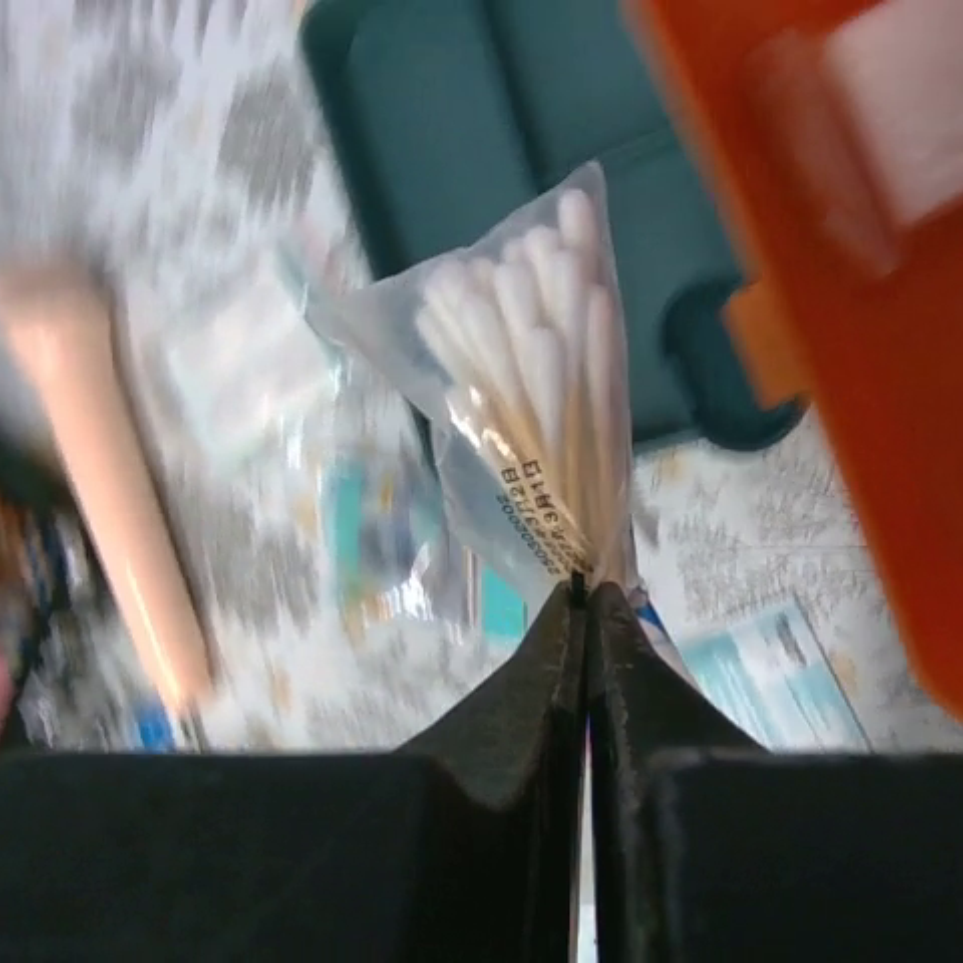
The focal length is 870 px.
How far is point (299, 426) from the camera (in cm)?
41.1
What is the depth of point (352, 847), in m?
0.03
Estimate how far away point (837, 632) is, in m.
0.34
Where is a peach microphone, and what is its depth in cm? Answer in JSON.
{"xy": [51, 301], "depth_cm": 40.4}
